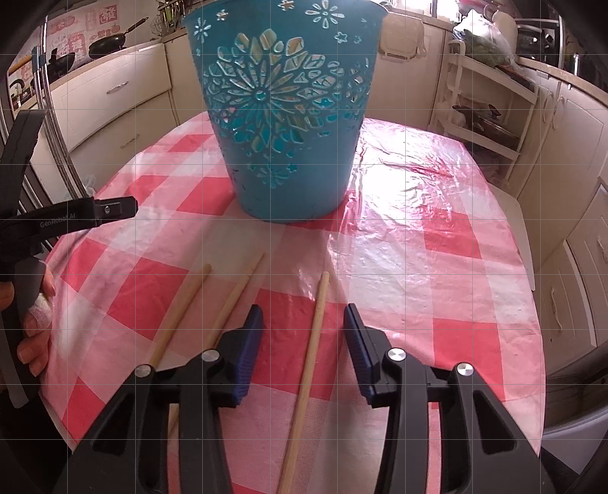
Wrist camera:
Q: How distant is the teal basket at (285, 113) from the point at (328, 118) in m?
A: Around 0.025 metres
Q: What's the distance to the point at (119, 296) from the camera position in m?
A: Around 0.134 metres
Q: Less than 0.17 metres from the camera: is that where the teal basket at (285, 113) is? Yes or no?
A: Yes
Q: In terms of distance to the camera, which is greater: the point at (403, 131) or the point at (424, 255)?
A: The point at (403, 131)
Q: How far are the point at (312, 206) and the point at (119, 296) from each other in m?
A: Around 0.165 metres
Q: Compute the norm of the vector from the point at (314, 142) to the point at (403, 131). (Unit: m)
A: Around 0.263 metres
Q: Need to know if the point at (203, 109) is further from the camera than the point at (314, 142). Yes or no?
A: Yes
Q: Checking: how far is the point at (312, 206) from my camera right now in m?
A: Around 0.169 metres
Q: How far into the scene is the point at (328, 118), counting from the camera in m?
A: Around 0.115 metres
